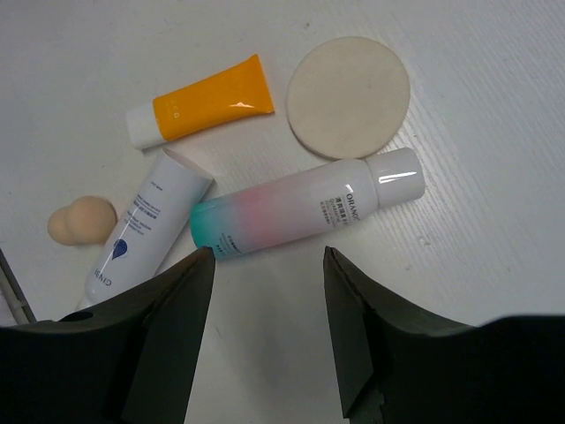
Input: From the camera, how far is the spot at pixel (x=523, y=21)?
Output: about 9.3 inches
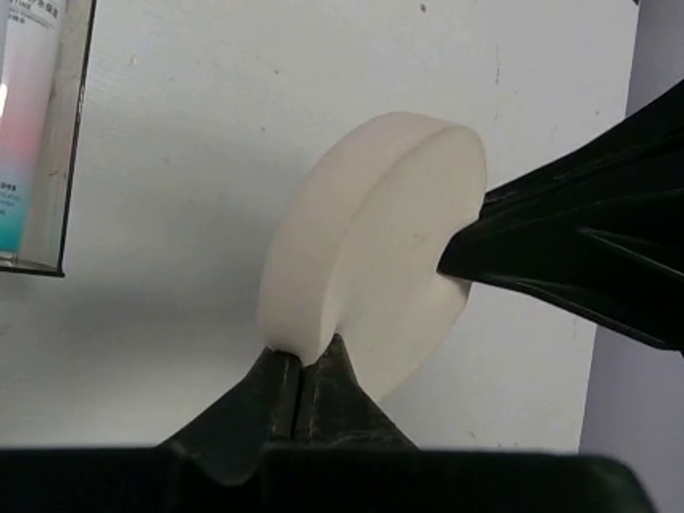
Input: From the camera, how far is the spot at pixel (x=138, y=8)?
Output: about 13.0 inches
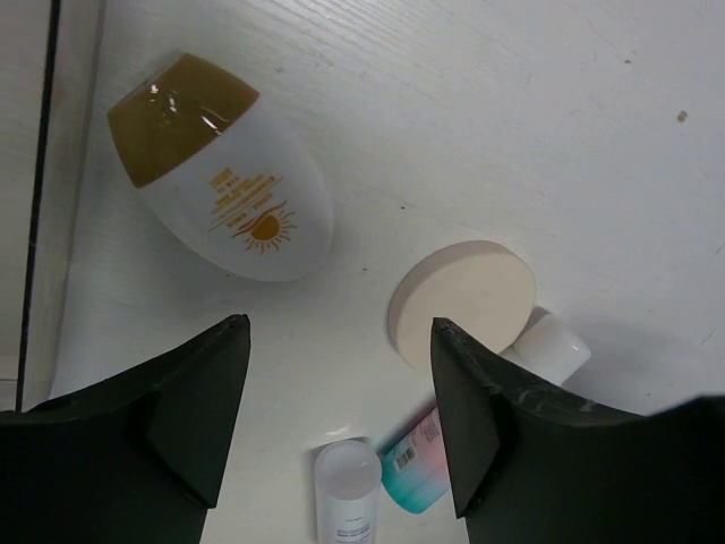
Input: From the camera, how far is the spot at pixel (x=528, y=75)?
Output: about 7.7 inches
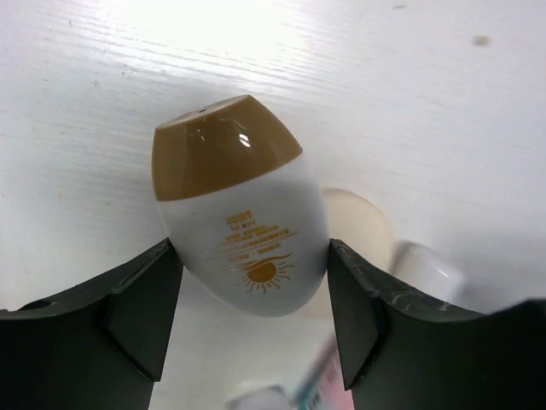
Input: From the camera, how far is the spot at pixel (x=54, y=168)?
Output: about 6.9 inches
